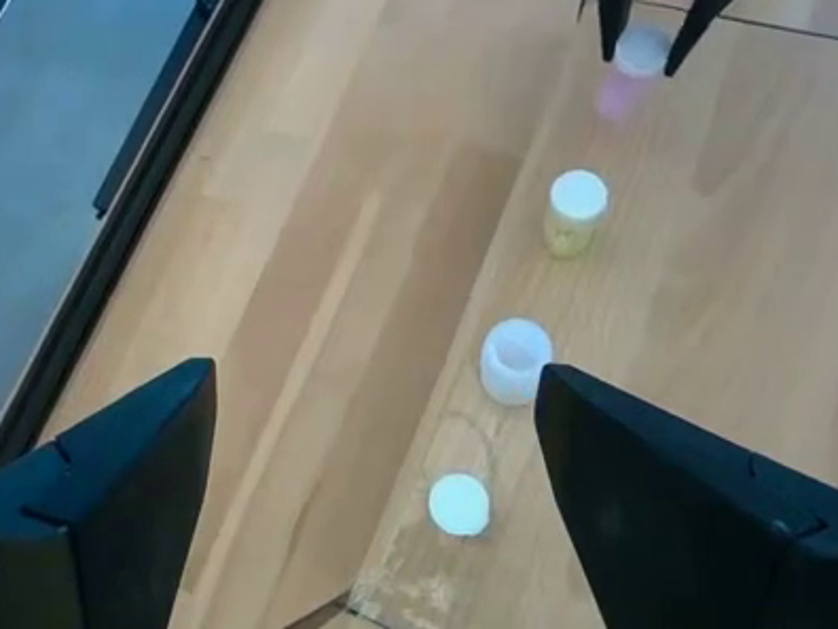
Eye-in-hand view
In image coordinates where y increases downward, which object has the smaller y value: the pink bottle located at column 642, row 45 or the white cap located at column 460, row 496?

The pink bottle.

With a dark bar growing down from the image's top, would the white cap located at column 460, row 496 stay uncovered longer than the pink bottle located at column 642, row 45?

Yes.

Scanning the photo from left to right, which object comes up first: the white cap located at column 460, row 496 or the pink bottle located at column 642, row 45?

The white cap.

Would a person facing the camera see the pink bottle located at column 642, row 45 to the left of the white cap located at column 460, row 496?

Yes.

